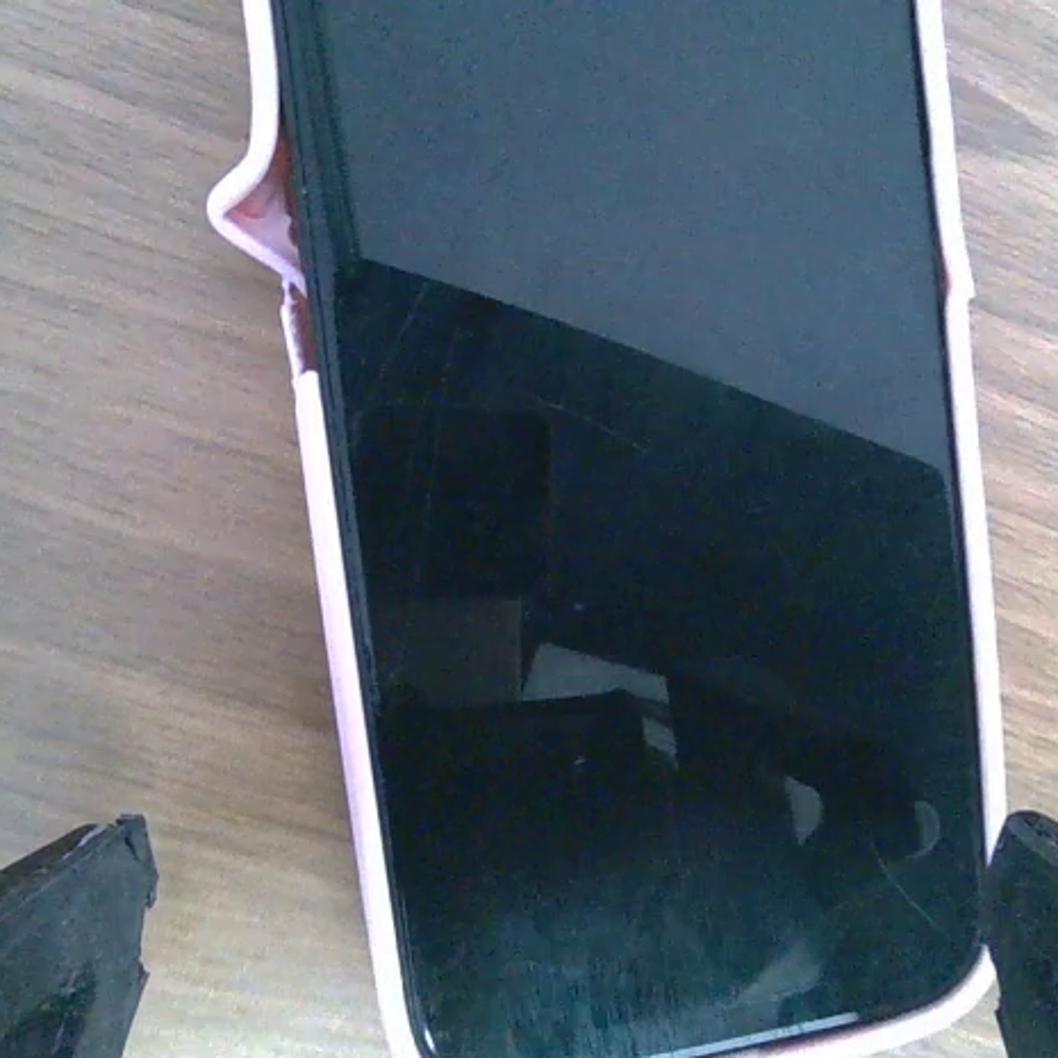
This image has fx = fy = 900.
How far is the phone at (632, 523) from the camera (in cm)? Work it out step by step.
Actual span ≈ 7.6 cm
Opposite edges: (316, 551), (982, 493)
Span in pixels = √((982 − 316)² + (551 − 493)²) = 669 px
Depth = focal length × actual span ÷ span in pixels = 900 × 7.6 ÷ 669 = 10.2 cm
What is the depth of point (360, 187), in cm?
9.4
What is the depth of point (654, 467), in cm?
9.9
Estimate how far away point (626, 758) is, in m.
0.10
